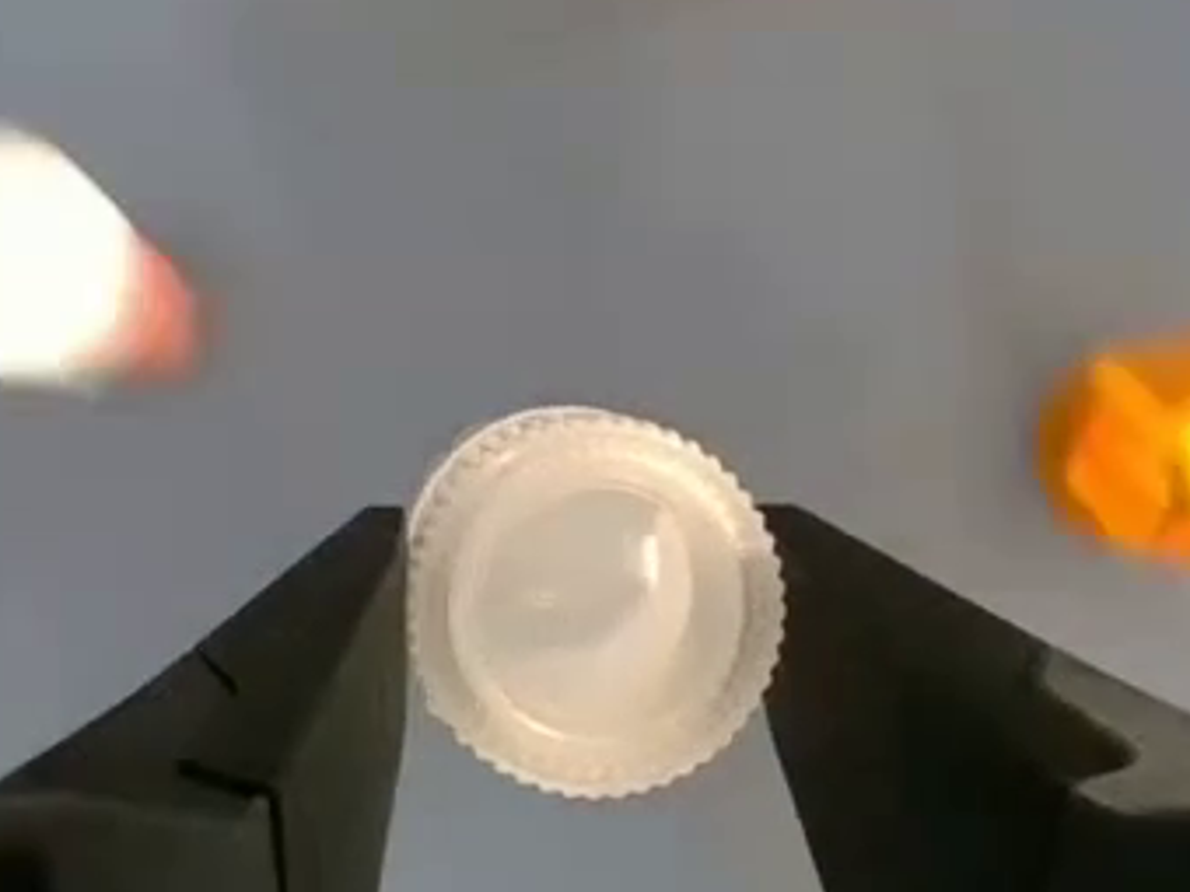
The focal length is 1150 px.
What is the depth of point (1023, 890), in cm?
6.7
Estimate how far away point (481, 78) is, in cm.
21.3
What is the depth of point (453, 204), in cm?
21.1
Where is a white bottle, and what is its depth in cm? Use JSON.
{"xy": [596, 603], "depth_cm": 9.6}
